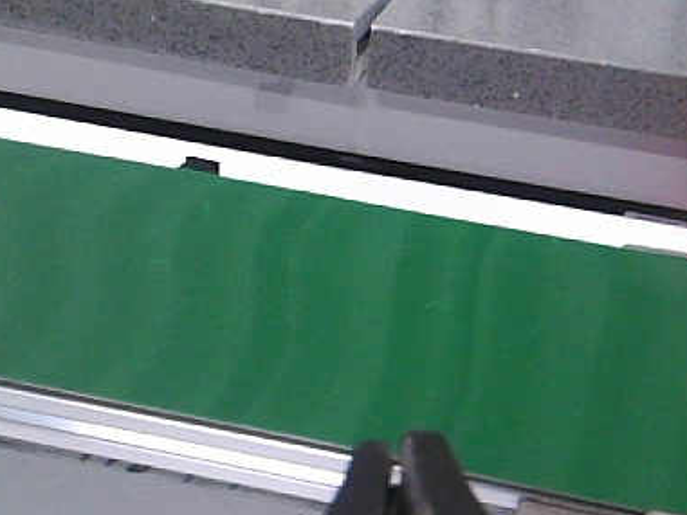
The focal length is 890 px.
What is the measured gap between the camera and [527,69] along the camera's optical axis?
502mm

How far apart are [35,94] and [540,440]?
0.458m

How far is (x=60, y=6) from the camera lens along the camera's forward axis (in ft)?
1.812

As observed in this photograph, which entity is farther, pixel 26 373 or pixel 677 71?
pixel 677 71

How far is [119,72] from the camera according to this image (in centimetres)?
57.6

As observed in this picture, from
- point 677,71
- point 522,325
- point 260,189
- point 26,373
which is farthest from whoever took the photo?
point 677,71

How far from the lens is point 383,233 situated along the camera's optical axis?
361mm

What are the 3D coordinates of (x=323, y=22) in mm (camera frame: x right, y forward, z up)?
(-11, 516, 136)

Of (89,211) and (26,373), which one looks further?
(89,211)

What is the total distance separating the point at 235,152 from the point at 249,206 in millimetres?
213

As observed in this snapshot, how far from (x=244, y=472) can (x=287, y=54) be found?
0.326 metres

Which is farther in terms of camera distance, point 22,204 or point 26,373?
point 22,204

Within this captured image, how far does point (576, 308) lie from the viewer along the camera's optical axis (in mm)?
323

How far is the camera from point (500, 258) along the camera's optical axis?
1.151 ft

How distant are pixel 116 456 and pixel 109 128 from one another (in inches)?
14.45

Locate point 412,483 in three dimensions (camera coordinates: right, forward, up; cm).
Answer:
(0.8, 10.0, -2.6)

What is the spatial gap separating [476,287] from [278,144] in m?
0.279

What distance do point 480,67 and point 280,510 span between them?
1.045ft

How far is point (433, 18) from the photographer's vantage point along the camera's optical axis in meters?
0.537

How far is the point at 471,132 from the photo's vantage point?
54.4cm

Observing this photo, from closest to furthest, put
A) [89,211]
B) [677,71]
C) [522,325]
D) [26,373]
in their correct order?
1. [26,373]
2. [522,325]
3. [89,211]
4. [677,71]

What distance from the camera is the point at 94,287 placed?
31.5cm

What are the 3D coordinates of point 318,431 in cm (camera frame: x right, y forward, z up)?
(-0.7, 26.0, -5.1)
